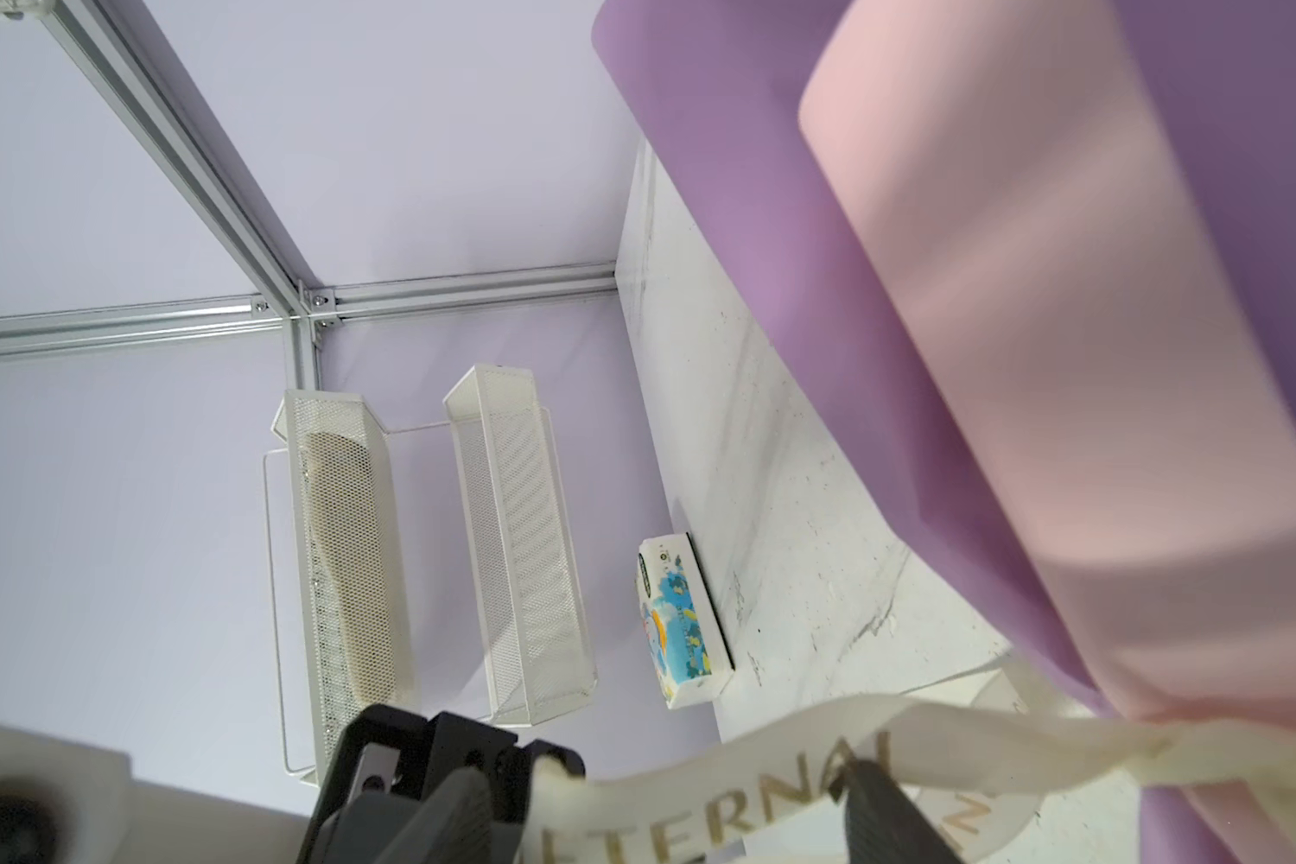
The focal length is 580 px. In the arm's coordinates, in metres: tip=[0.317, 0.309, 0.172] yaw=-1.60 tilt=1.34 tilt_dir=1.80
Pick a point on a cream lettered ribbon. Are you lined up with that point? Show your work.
Cream lettered ribbon: at (738, 792)
Going straight down, the gripper lands at: (689, 782)
Gap right in the image ≈ 0.004 m
Gap up in the image ≈ 0.002 m
Image right, in the arm's axes = (cos(yaw), sin(yaw)) = (cos(-1.60), sin(-1.60)) = (-0.029, -1.000)
Image up, in the arm's axes = (-sin(yaw), cos(yaw)) = (1.000, -0.029)
Move = gap right × image right + gap up × image up = 0.004 × (-0.029, -1.000) + 0.002 × (1.000, -0.029) = (0.002, -0.004) m
Goal = tip + move = (0.317, 0.309) + (0.002, -0.004) = (0.319, 0.305) m
Distance to move = √(0.002² + (-0.004)²) = 0.004 m
Lined up (within 0.02 m)? 0.004 < 0.02, so yes
